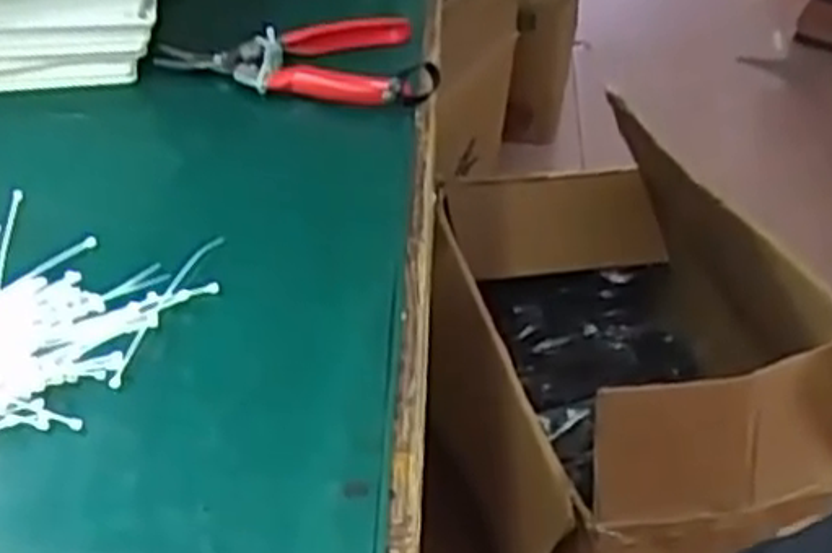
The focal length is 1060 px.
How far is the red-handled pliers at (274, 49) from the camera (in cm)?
66.4
